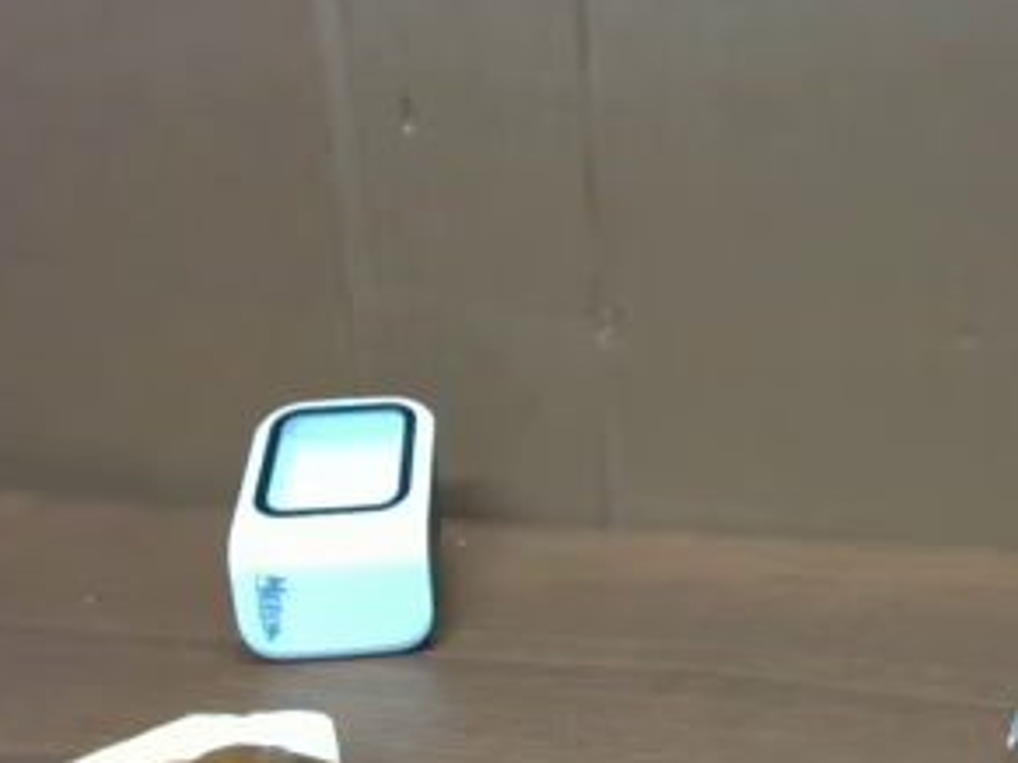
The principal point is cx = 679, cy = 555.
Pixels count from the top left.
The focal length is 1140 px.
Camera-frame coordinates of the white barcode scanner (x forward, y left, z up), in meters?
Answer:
(0.512, 0.156, 0.016)
